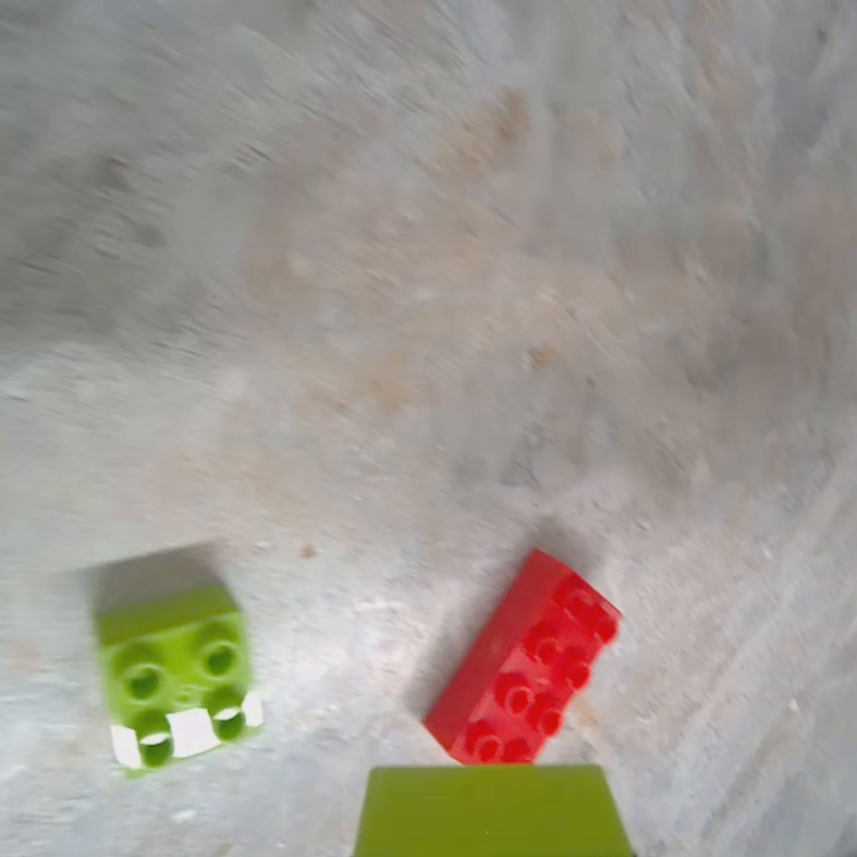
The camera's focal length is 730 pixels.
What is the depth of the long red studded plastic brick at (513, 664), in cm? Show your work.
True size ≈ 3.5 cm
Endpoints: (476, 640), (571, 701)
Size in the image = √((571 - 476)² + (701 - 640)²) = 113 px
Depth = focal length × true size / size in the image = 730 × 3.5 / 113 = 22.6 cm
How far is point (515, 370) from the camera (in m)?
0.214
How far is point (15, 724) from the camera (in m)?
0.166
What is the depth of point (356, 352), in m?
0.188
